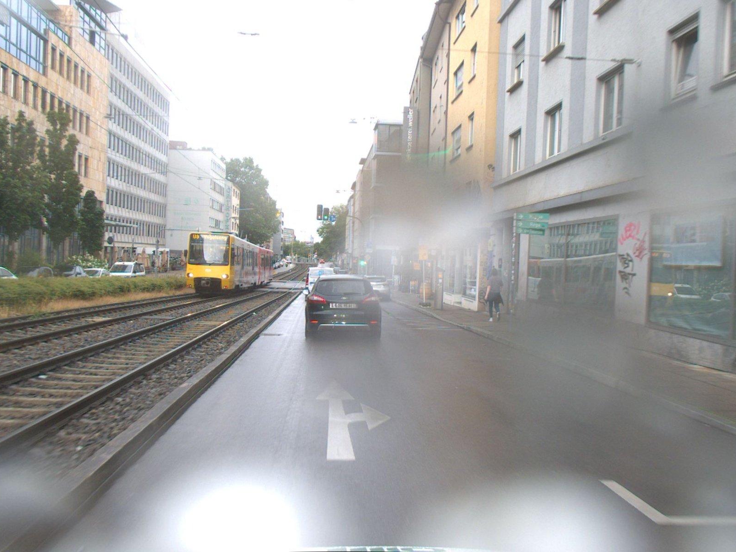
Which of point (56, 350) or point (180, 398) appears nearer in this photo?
point (180, 398)

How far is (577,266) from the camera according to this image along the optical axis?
1862 cm

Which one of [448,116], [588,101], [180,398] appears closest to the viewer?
[180,398]

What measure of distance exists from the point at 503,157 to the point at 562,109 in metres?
6.51

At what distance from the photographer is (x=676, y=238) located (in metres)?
13.7

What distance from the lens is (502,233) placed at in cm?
2799

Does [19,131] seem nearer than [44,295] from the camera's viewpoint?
No

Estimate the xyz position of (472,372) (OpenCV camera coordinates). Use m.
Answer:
(1.72, 1.51, 12.30)

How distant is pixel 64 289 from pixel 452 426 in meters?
19.6

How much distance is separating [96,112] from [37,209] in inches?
998

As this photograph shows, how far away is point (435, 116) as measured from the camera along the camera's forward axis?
158 ft

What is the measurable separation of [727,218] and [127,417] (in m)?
9.57

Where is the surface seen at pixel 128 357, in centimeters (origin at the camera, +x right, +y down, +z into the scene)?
(-436, 141, 1341)

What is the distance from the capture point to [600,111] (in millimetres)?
18243

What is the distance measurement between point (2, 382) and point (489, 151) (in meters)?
24.1

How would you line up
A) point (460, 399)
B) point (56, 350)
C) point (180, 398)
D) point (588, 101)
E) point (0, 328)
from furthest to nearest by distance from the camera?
point (588, 101)
point (0, 328)
point (56, 350)
point (460, 399)
point (180, 398)

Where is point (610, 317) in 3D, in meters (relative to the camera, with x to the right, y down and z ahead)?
(5.34, 0.86, 16.51)

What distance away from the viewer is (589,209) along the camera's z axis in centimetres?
1791

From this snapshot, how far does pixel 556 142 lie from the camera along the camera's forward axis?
71.9 feet

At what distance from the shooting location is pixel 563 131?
819 inches

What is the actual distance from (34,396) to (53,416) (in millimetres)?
1430

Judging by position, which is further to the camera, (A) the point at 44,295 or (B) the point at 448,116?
(B) the point at 448,116

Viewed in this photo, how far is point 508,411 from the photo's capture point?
8.79 m
